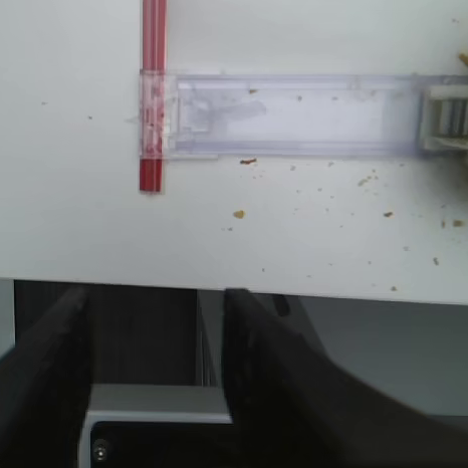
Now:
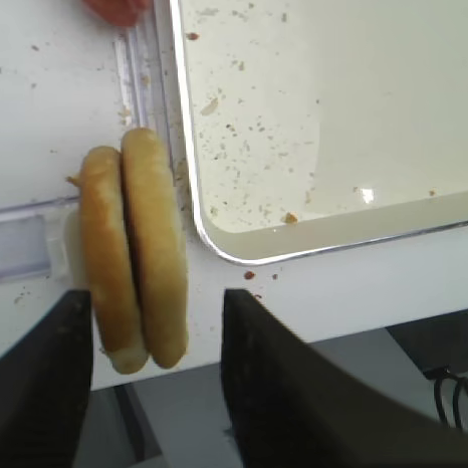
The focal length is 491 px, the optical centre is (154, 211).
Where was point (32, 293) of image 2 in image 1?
[381, 178]
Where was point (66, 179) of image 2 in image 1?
[459, 56]
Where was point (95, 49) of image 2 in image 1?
out of view
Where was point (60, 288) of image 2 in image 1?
[412, 181]
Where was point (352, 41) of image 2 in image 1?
out of view
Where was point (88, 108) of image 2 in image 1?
out of view
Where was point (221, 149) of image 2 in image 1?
out of view
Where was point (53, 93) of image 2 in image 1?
out of view
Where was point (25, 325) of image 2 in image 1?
[362, 212]
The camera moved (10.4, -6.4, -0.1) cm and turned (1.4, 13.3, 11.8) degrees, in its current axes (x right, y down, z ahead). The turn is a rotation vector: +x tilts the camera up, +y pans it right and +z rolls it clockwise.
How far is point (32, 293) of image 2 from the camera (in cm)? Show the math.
Same point in image 1: (381, 178)
Lens distortion: small
Corrected for the turn = (381, 178) rotated by (-1.4, -13.3, -11.8) degrees = (245, 161)
Disparity in x = 245 - 32 = 213 px
Pixels from centre = 245 - 154 = 91 px
Depth = (focal length * move right - pixels from centre * move ahead) / disparity = (491 * 10.4 - 91 * (-0.1)) / 213 = (5106.4 - (-9.1)) / 213 = 5115.5 / 213 = 24.0 cm
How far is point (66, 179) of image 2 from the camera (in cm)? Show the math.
Same point in image 1: (459, 56)
Lens distortion: small
Corrected for the turn = (459, 56) rotated by (-1.4, -13.3, -11.8) degrees = (286, 42)
Disparity in x = 286 - 66 = 220 px
Pixels from centre = 286 - 154 = 132 px
Depth = (focal length * move right - pixels from centre * move ahead) / disparity = (491 * 10.4 - 132 * (-0.1)) / 220 = (5106.4 - (-13.2)) / 220 = 5119.6 / 220 = 23.3 cm
